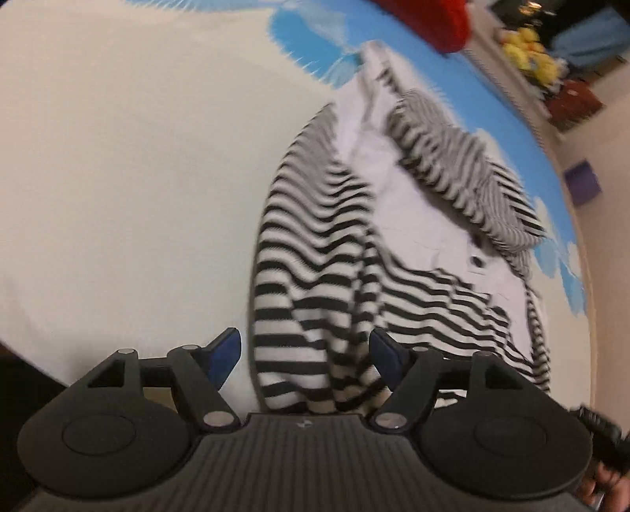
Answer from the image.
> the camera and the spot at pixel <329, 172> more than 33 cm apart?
nope
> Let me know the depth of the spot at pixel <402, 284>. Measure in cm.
25.8 cm
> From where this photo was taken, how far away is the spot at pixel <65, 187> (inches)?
6.2 in
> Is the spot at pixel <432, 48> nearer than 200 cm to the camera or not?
yep
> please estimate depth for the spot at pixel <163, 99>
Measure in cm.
21.4 cm
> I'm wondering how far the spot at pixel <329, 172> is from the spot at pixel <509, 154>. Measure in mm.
687 mm
